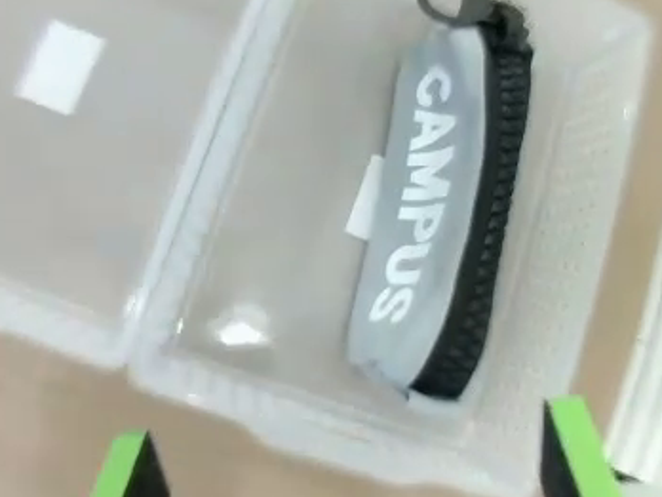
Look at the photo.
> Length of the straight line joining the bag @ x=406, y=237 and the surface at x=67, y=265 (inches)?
My estimate is 7.4 inches.
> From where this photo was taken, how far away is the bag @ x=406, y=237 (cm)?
I'd estimate 37.9 centimeters.
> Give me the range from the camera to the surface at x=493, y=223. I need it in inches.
It's 12.5 inches away.
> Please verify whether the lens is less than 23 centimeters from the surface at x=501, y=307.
No
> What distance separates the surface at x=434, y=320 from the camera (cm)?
The camera is 31.9 centimeters from the surface at x=434, y=320.
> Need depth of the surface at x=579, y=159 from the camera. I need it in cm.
It's roughly 39.8 centimeters from the lens.
